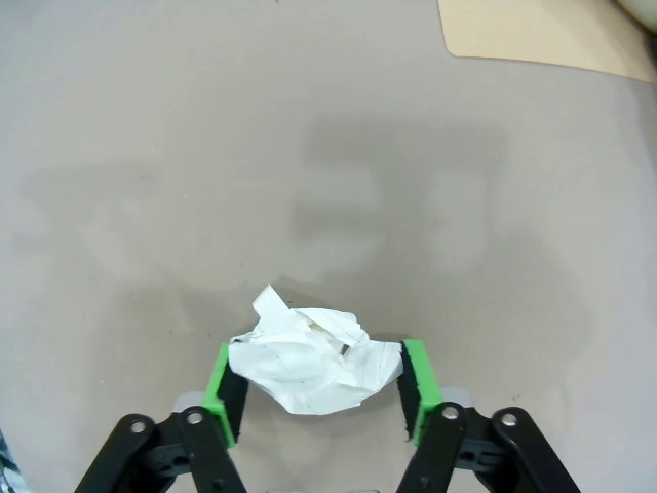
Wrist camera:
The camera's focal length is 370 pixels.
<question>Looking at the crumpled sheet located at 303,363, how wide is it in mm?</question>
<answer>Somewhere near 48mm.</answer>
